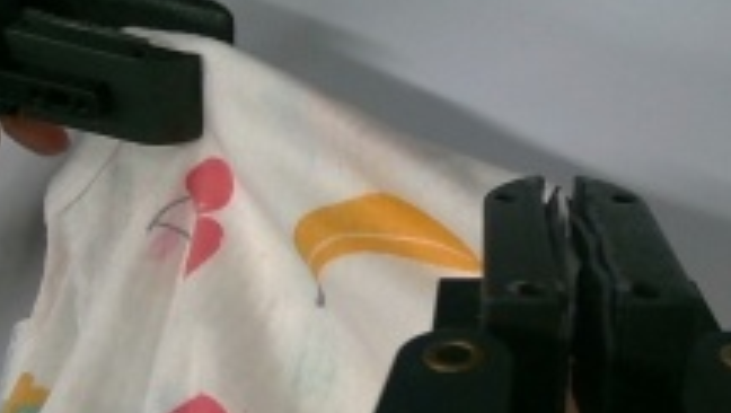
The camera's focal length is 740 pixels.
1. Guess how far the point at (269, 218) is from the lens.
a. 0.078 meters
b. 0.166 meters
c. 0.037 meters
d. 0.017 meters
b
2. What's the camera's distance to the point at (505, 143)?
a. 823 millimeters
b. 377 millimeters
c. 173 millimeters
c
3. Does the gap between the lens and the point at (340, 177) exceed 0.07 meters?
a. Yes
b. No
a
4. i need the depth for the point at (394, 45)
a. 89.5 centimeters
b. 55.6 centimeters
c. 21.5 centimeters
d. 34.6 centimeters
c
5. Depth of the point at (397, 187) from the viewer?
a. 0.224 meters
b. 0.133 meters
b
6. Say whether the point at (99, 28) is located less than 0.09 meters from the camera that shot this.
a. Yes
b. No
b
